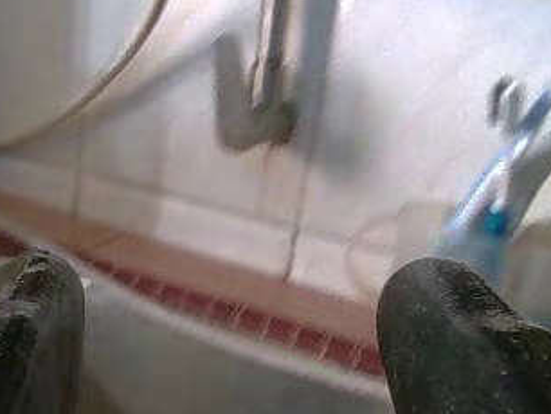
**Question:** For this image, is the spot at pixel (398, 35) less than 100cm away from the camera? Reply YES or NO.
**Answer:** YES

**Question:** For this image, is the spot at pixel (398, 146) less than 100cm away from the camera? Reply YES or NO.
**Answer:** YES

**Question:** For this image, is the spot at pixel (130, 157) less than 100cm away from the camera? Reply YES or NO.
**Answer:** YES

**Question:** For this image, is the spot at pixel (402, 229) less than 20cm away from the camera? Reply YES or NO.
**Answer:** NO

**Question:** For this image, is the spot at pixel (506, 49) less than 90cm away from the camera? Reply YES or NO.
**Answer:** YES

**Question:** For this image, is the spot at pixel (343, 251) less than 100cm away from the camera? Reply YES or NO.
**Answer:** YES

